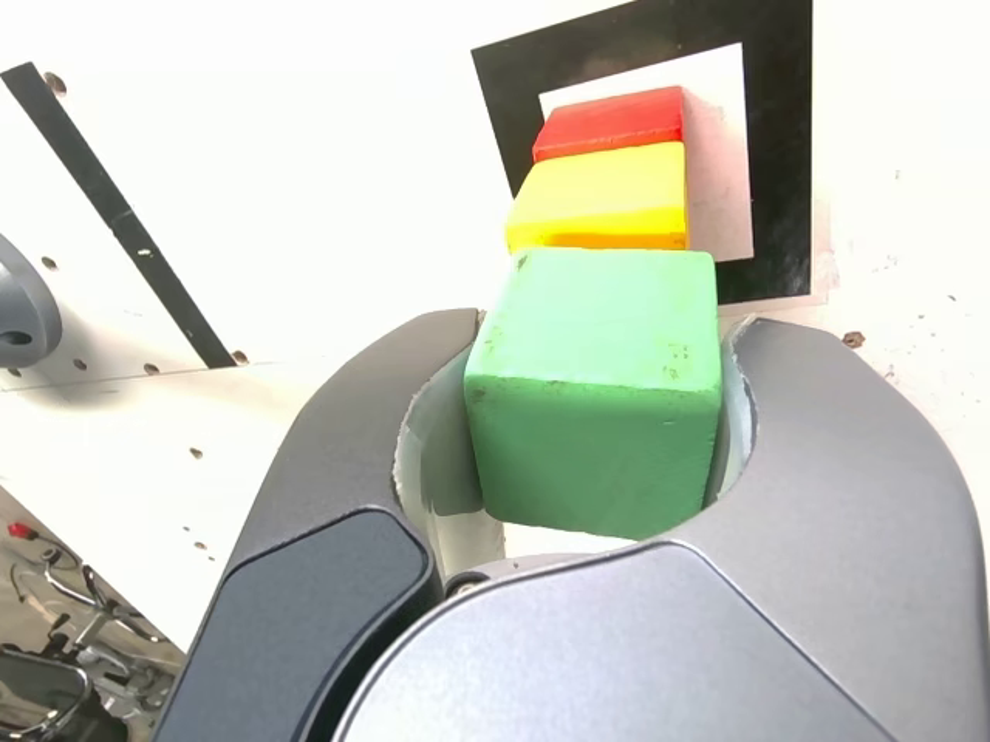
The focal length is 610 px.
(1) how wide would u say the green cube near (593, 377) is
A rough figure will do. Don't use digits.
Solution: four centimetres
